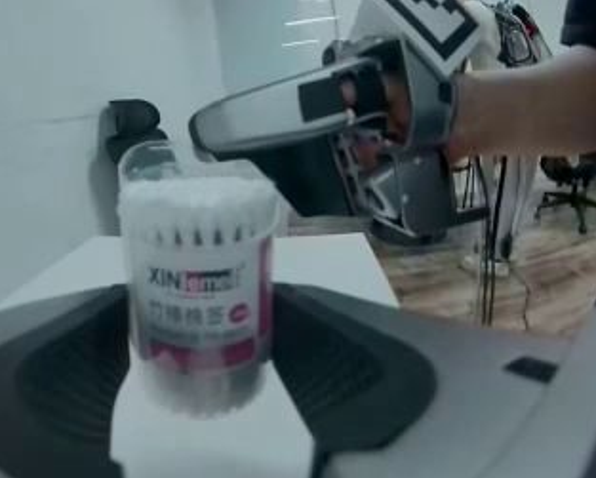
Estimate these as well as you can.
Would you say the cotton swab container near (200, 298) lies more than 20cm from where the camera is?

No

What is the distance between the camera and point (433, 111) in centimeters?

13.6cm

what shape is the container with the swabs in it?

it's a clear, upright cylinder.

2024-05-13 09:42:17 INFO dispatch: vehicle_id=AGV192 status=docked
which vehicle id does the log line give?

it's AGV192

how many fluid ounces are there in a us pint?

16 fluid ounces

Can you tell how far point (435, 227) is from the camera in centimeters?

17.4cm

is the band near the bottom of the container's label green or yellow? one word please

pink

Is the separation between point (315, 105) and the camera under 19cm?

Yes

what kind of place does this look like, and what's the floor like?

it looks like an indoor room with white walls and a wood-look floor.

